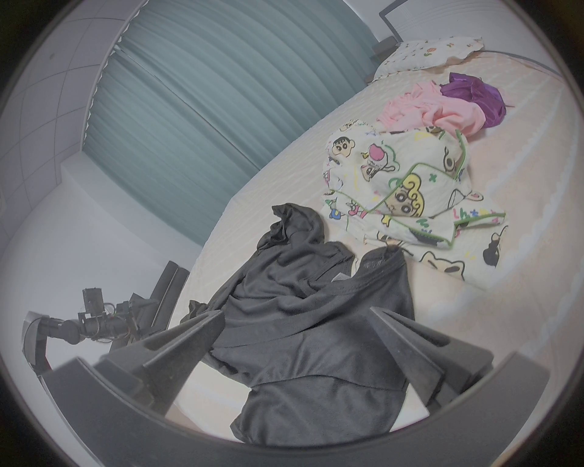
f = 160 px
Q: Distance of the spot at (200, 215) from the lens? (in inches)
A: Relative to the camera, the spot at (200, 215) sits at a depth of 77.9 in.
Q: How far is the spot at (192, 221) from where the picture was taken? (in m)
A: Measured from the camera, the spot at (192, 221) is 2.053 m away.
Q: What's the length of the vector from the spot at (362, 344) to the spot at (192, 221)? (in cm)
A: The distance of the spot at (362, 344) from the spot at (192, 221) is about 246.6 cm.
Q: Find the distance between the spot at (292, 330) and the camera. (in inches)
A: Looking through the camera, the spot at (292, 330) is about 6.9 in away.
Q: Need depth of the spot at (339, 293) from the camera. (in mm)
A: The estimated depth of the spot at (339, 293) from the camera is 152 mm.
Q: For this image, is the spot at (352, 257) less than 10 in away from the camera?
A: Yes.
